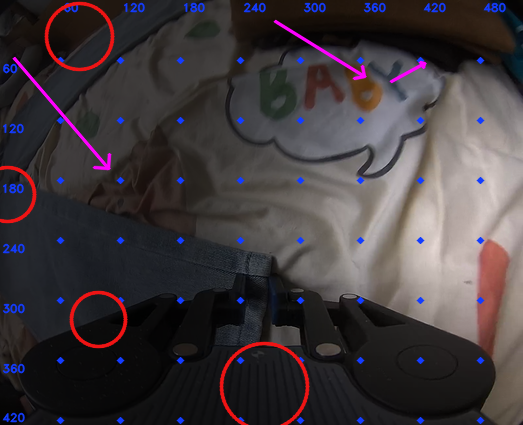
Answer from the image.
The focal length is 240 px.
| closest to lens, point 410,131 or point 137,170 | point 410,131 |
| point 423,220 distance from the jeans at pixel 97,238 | 27.0 cm |
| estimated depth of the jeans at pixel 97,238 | 19.7 cm |
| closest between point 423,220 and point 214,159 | point 423,220 |
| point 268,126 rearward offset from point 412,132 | 3.8 cm |
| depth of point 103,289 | 18.7 cm |
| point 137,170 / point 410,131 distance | 21.6 cm |
